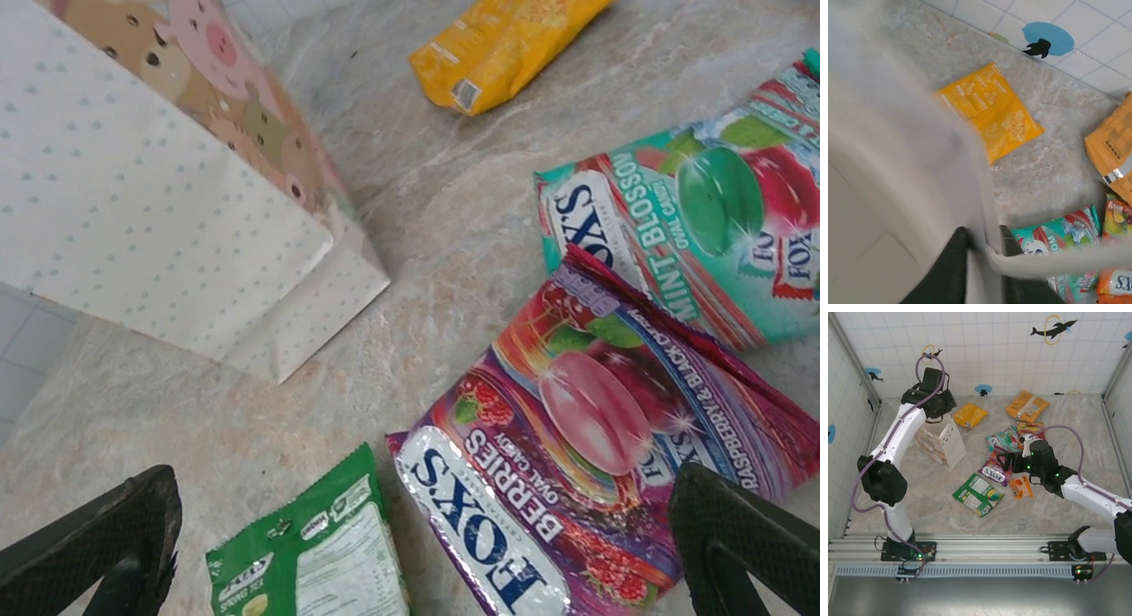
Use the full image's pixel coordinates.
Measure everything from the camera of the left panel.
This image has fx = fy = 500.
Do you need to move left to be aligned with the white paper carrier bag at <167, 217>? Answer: yes
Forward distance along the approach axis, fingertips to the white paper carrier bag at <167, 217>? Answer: approx. 15 centimetres
